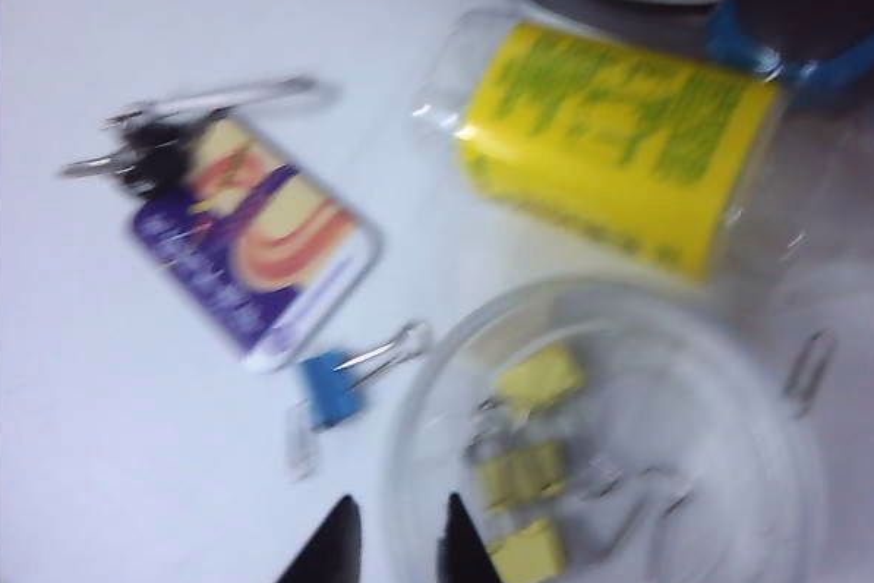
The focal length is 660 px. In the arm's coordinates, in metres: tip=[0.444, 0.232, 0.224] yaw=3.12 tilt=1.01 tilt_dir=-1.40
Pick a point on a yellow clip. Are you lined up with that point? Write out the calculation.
Yellow clip: pixel (536, 384)
Spot straight below the gripper: (554, 531)
Offset right in the picture ≈ -0.004 m
Offset up in the picture ≈ 0.045 m
Picture right, in the arm's axes = (cos(yaw), sin(yaw)) = (cos(3.12), sin(3.12)) = (-1.000, 0.022)
Picture up, in the arm's axes = (-sin(yaw), cos(yaw)) = (-0.022, -1.000)
Move = offset right * picture right + offset up * picture up = -0.004 * (-1.000, 0.022) + 0.045 * (-0.022, -1.000) = (0.003, -0.045) m
Goal = tip + move = (0.444, 0.232) + (0.003, -0.045) = (0.447, 0.187) m
Distance to move = sqrt(0.003^2 + (-0.045)^2) = 0.045 m
Lined up (within 0.02 m)? 0.045 >= 0.02, so no
